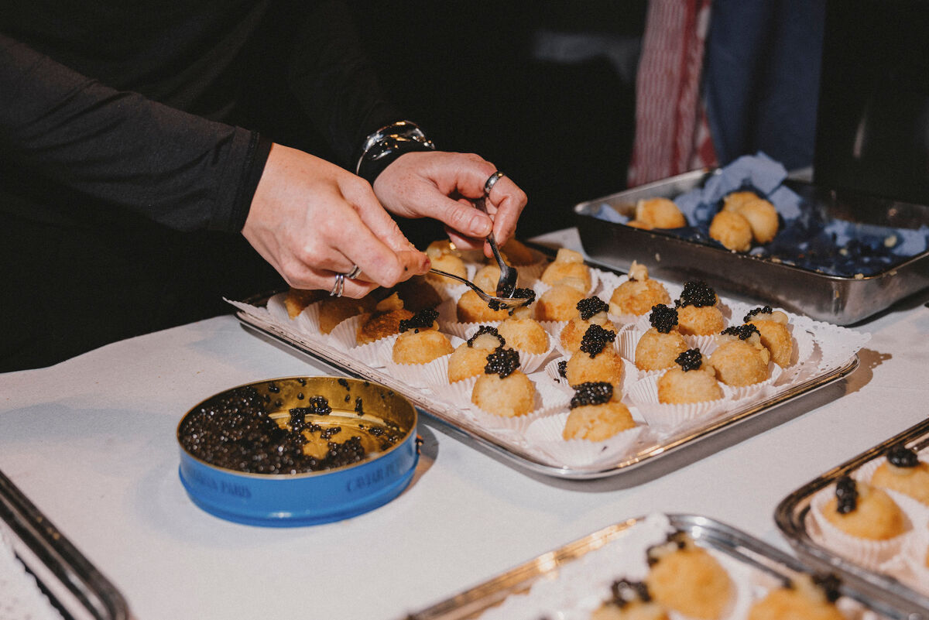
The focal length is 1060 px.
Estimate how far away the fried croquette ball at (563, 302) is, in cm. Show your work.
Edge pixels: (539, 297), (585, 297)
Physical size ≈ 3.3 cm
Apparent size = 585 - 539 = 46 px
Depth = focal length * physical size / apparent size = 1060 * 3.3 / 46 = 76.0 cm
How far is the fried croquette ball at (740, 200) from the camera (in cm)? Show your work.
Edge pixels: (723, 209), (752, 191)
Physical size ≈ 3.2 cm
Apparent size = sqrt((752 - 723)^2 + (209 - 191)^2) = 34 px
Depth = focal length * physical size / apparent size = 1060 * 3.2 / 34 = 99.8 cm
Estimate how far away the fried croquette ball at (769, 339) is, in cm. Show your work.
Edge pixels: (750, 310), (789, 364)
Physical size ≈ 4.4 cm
Apparent size = sqrt((789 - 750)^2 + (364 - 310)^2) = 67 px
Depth = focal length * physical size / apparent size = 1060 * 4.4 / 67 = 69.6 cm
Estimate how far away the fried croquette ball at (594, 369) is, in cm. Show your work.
Edge pixels: (565, 369), (623, 369)
Physical size ≈ 3.6 cm
Apparent size = 623 - 565 = 58 px
Depth = focal length * physical size / apparent size = 1060 * 3.6 / 58 = 65.8 cm
